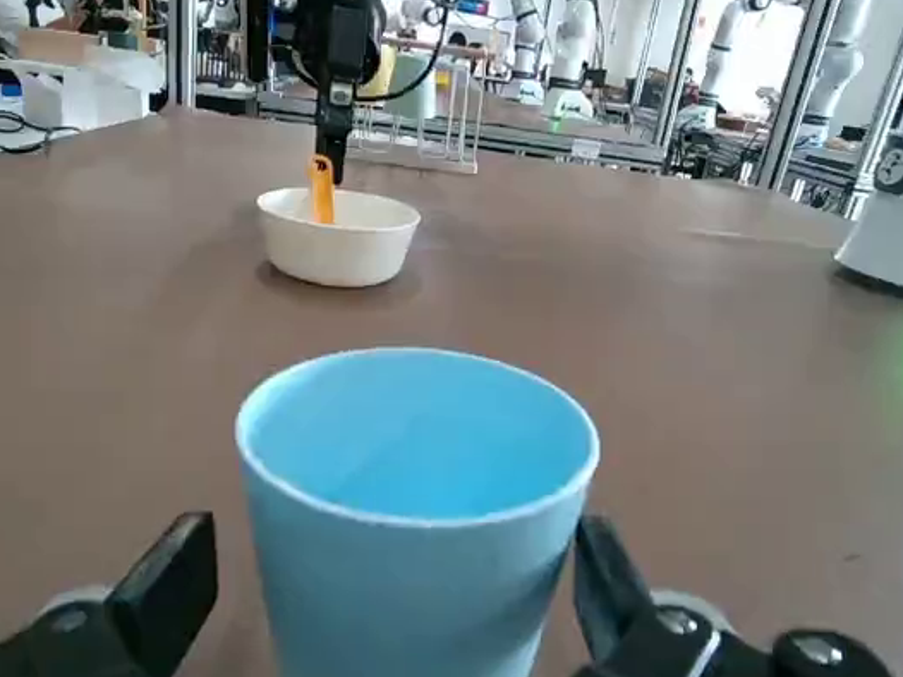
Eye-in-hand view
(1) Would the hand remain short of the upright light-blue cylindrical cup seen at x=416, y=459 following a 0.01 m forward move along its axis?
1) Yes 2) No
Solution: 1) Yes
